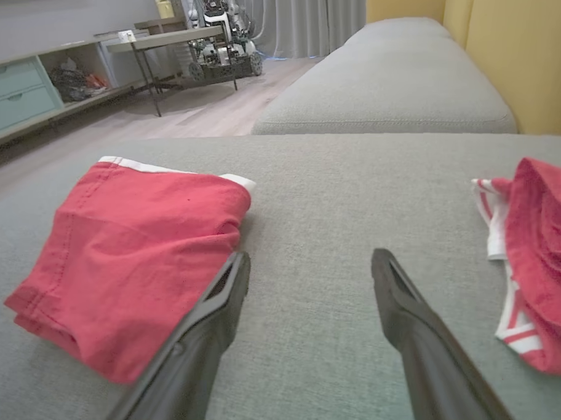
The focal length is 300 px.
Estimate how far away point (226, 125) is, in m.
1.704
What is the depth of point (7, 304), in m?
0.201
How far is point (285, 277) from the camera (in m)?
0.221
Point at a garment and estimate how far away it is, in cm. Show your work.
Position in the image: (139, 245)
Edge pixels: (70, 353), (180, 172)
Span in pixels = √((180 - 70)² + (353 - 172)²) = 212 px
Real span ≈ 14.5 cm
Distance from the camera = focal length × real span / span in pixels = 300 × 14.5 / 212 = 20.5 cm
